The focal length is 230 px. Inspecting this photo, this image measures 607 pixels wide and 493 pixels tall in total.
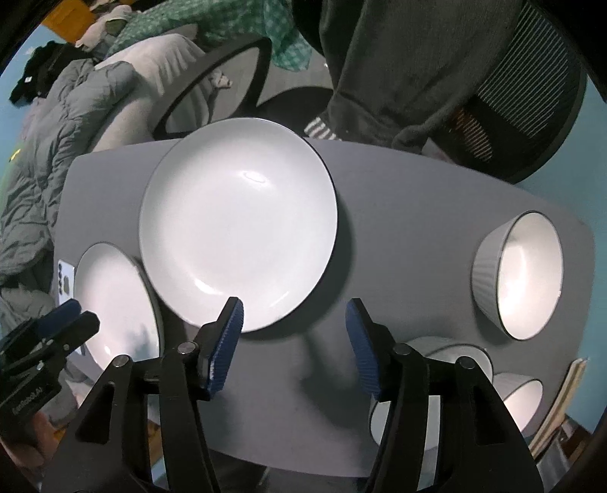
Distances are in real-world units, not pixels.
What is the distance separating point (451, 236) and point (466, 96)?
207 mm

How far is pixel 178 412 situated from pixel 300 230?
15.3 cm

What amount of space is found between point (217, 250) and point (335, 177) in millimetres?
120

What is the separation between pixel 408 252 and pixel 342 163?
0.311 ft

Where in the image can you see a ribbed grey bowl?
[520,273]

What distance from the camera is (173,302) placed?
6.54 inches

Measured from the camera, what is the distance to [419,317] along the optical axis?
180 millimetres

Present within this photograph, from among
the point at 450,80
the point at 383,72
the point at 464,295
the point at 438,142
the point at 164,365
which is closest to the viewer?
the point at 164,365

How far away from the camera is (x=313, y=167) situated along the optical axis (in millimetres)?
165

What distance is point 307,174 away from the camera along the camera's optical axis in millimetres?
170

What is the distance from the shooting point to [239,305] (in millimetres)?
107

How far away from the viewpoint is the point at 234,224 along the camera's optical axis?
0.197 metres

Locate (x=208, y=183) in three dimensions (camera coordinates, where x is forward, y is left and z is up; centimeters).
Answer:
(19.5, 7.8, 5.7)

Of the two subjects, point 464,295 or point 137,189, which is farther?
point 137,189

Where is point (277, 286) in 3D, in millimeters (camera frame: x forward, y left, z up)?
(183, 14, -31)

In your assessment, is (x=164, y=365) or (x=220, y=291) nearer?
(x=164, y=365)

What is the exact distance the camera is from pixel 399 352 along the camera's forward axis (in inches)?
2.79

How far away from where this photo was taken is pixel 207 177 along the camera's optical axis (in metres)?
0.193
